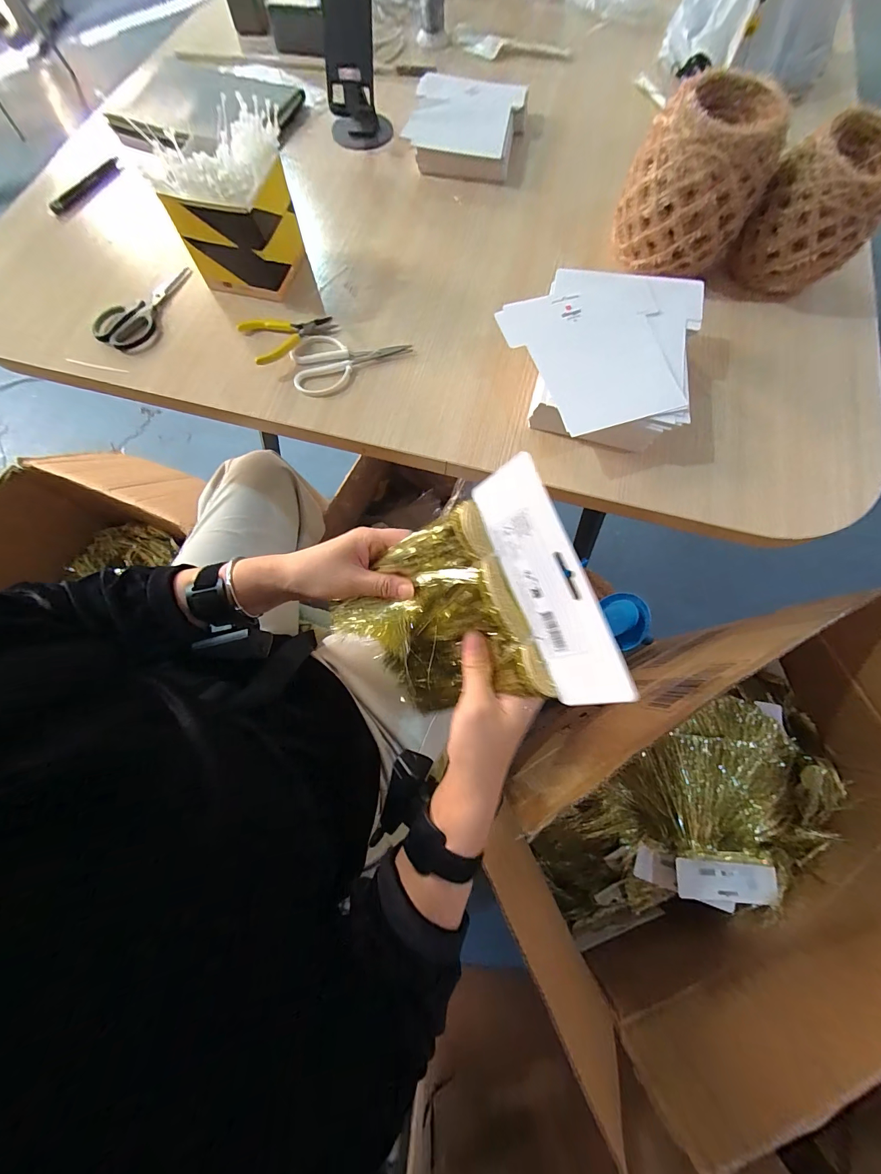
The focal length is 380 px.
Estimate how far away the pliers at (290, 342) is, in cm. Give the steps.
Edges: (239, 332), (336, 326)
Physical size across the view ~ 12.0 cm
Apparent size = sqrt((336 - 239)**2 + (332 - 326)**2) = 97 px
Depth = focal length * physical size / apparent size = 380 * 12.0 / 97 = 47.0 cm
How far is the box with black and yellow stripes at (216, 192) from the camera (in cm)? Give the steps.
Edges: (215, 68), (215, 291)
Physical size across the view ~ 26.0 cm
Apparent size = 291 - 68 = 223 px
Depth = focal length * physical size / apparent size = 380 * 26.0 / 223 = 44.3 cm
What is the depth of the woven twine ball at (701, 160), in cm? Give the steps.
Edges: (749, 74), (649, 274)
Physical size across the view ~ 26.9 cm
Apparent size = sqrt((749 - 649)**2 + (274 - 74)**2) = 224 px
Depth = focal length * physical size / apparent size = 380 * 26.9 / 224 = 45.6 cm
